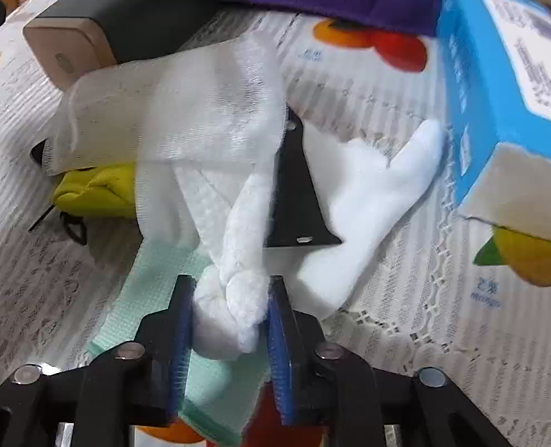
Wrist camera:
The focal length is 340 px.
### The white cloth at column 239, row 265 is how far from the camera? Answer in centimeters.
11.8

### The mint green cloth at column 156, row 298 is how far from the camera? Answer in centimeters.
12.9

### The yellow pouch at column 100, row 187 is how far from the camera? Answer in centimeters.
12.5

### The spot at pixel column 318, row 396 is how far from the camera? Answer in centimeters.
7.1

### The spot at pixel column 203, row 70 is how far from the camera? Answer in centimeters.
13.7

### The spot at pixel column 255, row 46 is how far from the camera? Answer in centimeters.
13.6

